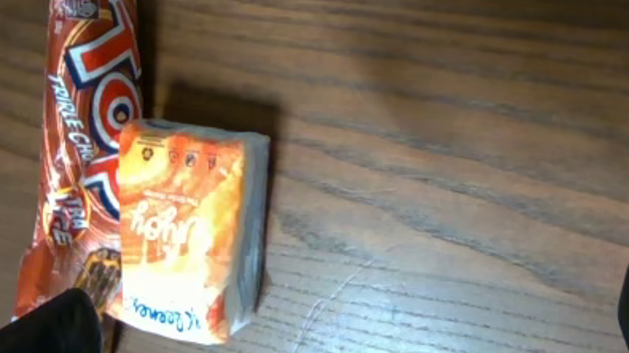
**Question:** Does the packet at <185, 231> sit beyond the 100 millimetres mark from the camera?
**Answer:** yes

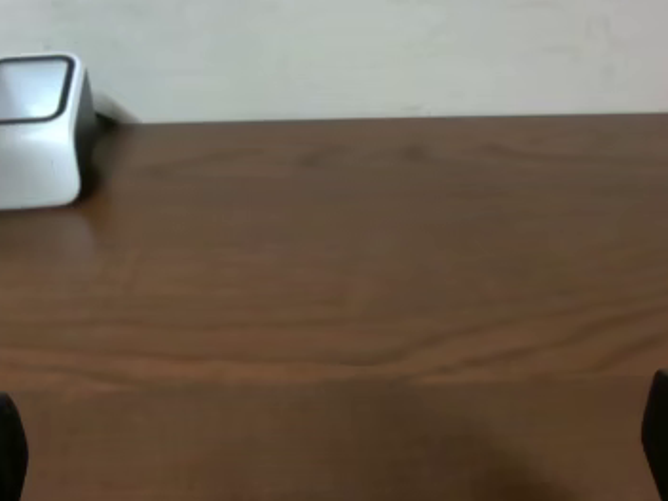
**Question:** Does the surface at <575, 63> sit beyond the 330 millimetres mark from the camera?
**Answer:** yes

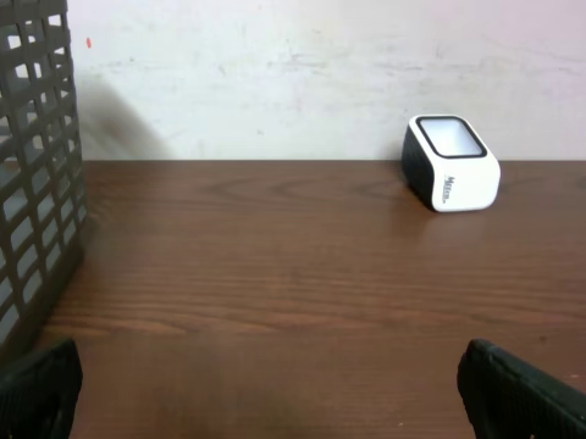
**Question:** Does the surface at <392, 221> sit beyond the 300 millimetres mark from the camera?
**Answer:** yes

